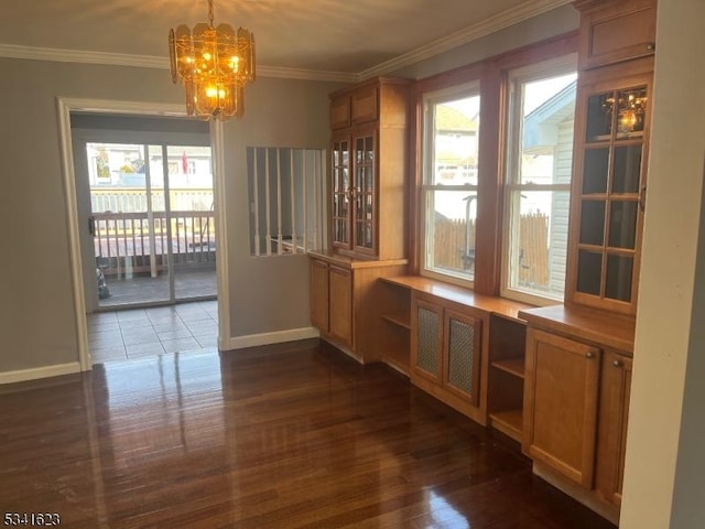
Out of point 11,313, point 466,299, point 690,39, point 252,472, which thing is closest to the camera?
point 690,39

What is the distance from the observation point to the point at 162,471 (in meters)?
2.81

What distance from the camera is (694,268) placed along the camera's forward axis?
134 centimetres

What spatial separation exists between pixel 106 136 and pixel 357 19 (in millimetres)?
4245

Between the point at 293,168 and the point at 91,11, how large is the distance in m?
2.31

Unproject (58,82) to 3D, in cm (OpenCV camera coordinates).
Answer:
(-229, -142, 406)

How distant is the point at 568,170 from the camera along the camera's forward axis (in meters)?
3.01

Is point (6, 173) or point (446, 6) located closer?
point (446, 6)

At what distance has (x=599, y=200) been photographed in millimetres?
2496

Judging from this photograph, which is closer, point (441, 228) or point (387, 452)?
point (387, 452)

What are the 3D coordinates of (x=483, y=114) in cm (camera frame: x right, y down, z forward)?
(88, -101, 351)

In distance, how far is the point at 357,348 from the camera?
14.5ft

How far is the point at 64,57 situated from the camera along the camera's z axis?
4039 millimetres

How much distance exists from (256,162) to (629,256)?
11.4 feet

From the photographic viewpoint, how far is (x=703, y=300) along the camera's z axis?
1.35 meters

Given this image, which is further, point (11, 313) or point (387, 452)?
point (11, 313)

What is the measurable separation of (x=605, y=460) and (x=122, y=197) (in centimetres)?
636

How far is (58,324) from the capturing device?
4262 mm

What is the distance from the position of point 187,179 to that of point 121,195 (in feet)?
3.43

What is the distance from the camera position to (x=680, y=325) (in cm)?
137

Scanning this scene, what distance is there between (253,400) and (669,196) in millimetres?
3034

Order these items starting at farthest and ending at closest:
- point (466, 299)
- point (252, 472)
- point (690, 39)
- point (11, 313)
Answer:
point (11, 313), point (466, 299), point (252, 472), point (690, 39)

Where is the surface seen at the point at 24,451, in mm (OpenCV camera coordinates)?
(-1906, 1086, 3035)
